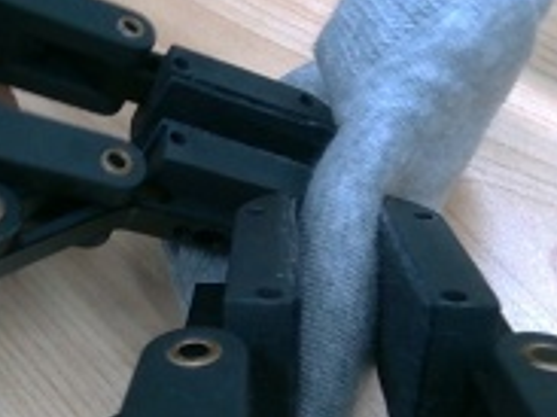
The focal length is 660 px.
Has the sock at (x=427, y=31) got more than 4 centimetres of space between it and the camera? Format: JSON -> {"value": true}
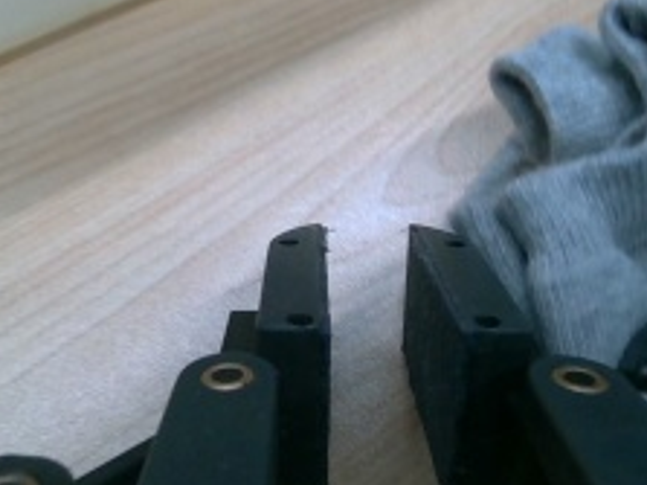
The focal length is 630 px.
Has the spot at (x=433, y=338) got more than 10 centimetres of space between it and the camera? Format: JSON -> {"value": false}
